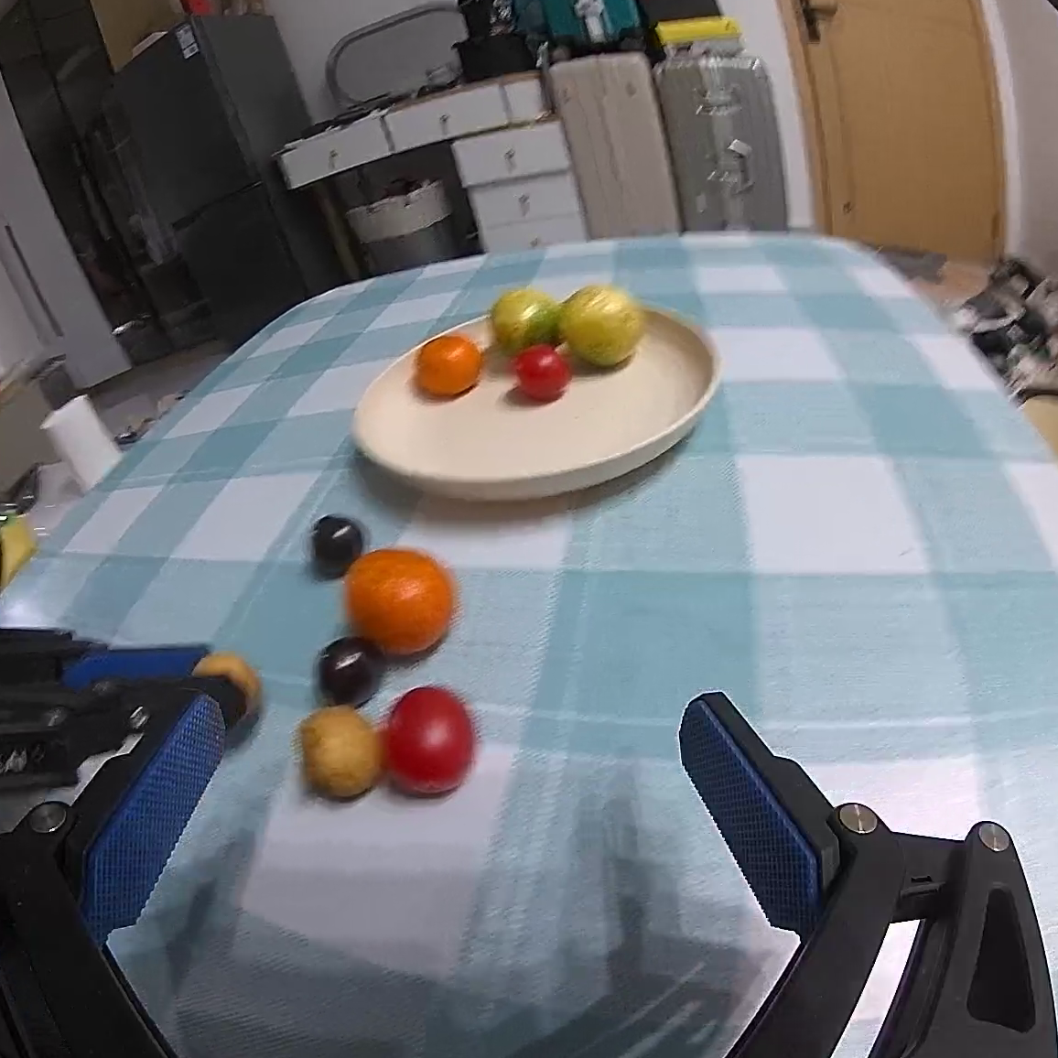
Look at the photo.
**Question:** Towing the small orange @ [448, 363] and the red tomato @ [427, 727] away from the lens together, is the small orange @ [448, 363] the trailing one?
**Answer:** no

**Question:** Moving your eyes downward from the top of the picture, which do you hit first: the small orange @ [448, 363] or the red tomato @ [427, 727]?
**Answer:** the small orange

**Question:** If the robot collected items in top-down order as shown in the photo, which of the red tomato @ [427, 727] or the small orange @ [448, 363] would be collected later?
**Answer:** the red tomato

